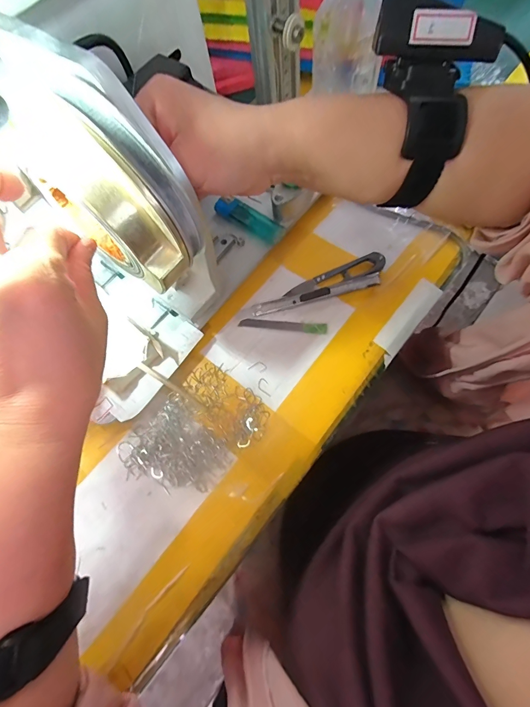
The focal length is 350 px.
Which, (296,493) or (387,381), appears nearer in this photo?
(296,493)

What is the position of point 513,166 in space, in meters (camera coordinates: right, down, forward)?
(0.156, -0.117, 0.221)

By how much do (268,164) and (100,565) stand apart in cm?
31.5

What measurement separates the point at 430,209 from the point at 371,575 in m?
0.248

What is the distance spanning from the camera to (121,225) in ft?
0.590

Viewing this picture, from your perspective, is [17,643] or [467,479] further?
[467,479]

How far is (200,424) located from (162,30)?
0.365 metres

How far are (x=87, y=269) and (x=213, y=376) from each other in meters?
0.151

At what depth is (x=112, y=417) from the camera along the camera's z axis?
0.957 feet

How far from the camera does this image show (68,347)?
0.156 metres

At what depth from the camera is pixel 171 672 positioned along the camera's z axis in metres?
0.916

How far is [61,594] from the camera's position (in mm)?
177

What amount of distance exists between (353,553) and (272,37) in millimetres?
384

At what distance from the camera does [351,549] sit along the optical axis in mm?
237

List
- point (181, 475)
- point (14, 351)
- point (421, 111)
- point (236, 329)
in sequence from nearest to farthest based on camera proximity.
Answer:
point (14, 351), point (421, 111), point (181, 475), point (236, 329)

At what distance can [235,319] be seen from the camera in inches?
13.40

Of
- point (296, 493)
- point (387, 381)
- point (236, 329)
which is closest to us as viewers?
point (236, 329)

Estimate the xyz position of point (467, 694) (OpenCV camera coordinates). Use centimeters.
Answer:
(8.7, 14.6, 15.1)

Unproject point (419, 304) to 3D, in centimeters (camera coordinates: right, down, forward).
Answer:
(14.6, -4.6, 33.1)

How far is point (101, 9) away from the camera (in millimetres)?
280

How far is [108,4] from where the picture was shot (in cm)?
28.2

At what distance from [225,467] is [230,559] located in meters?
0.068

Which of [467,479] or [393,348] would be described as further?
[393,348]
